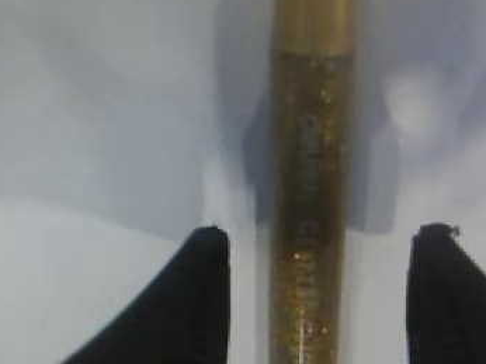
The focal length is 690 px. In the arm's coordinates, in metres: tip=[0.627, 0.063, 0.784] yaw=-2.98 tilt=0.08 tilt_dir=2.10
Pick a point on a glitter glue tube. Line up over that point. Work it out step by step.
Glitter glue tube: at (312, 66)
Where the gripper would land: (320, 267)
Gap right in the image ≈ -0.002 m
Gap up in the image ≈ 0.038 m
Image right, in the arm's axes = (cos(yaw), sin(yaw)) = (cos(-2.98), sin(-2.98)) = (-0.987, -0.161)
Image up, in the arm's axes = (-sin(yaw), cos(yaw)) = (0.161, -0.987)
Move = gap right · image right + gap up · image up = -0.002 · (-0.987, -0.161) + 0.038 · (0.161, -0.987) = (0.008, -0.037) m
Goal = tip + move = (0.627, 0.063) + (0.008, -0.037) = (0.635, 0.026) m
Distance to move = √(0.008² + (-0.037)²) = 0.038 m
Already lined up (within 0.02 m)? 0.038 ≥ 0.02, so no
